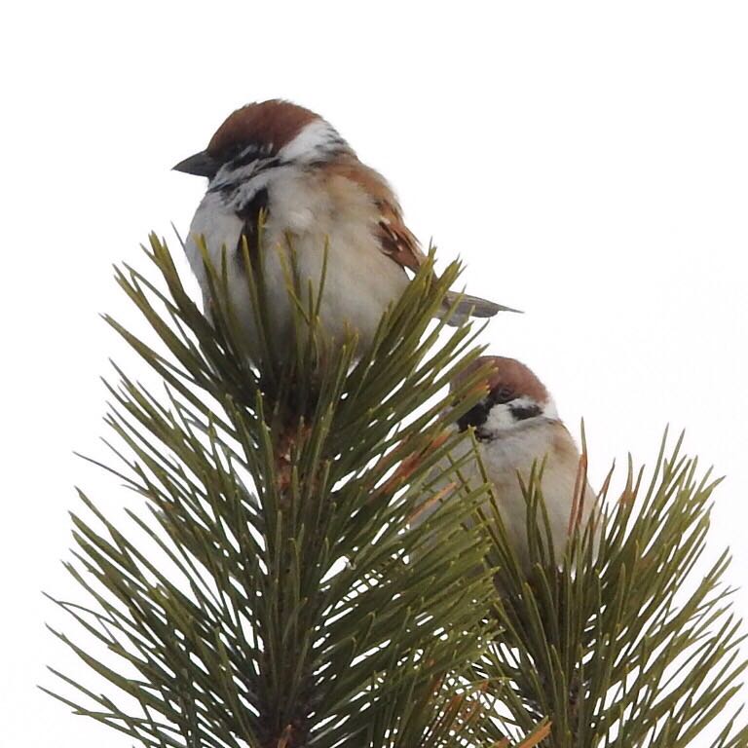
the surface at (378, 267) distance from the perched sparrow at (303, 217): 3 cm
distance camera to the perched sparrow at (303, 217): 42 cm
the surface at (378, 267) depth: 44 cm
range delta the surface at (345, 281) minus the surface at (170, 330): 8 cm
measured distance the surface at (345, 281) to the surface at (389, 225): 4 cm
distance camera to the surface at (389, 225): 46 cm
